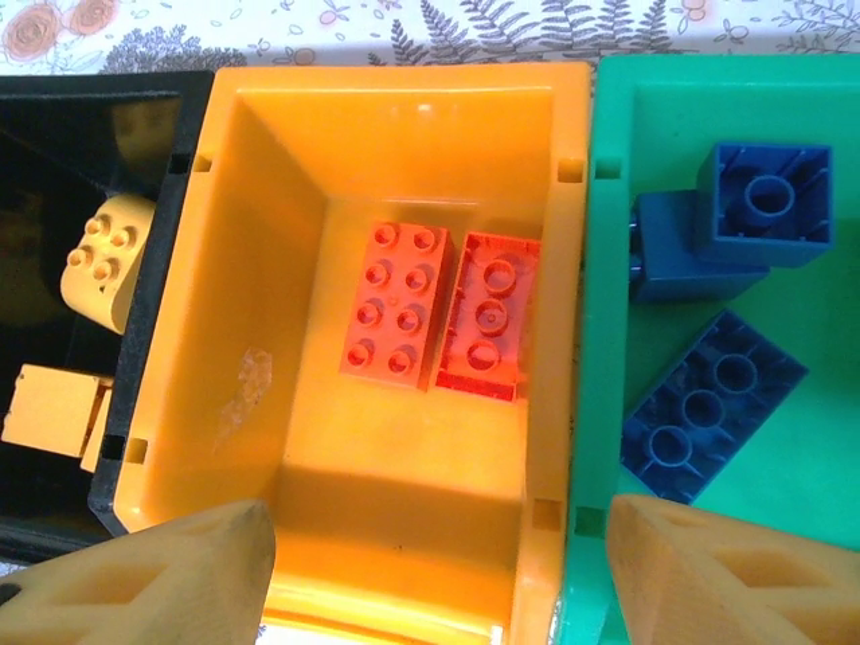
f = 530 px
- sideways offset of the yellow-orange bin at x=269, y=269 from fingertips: Left: 61 mm.
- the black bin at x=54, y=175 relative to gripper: Left: 172 mm; up: 33 mm; forward: 173 mm.
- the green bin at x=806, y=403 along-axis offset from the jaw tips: 85 mm.
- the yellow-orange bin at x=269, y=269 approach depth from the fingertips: 115 mm.
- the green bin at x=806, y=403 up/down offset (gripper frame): Down: 33 mm.
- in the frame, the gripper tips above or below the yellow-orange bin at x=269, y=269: Below.
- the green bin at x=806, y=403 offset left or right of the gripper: Right: 132 mm.
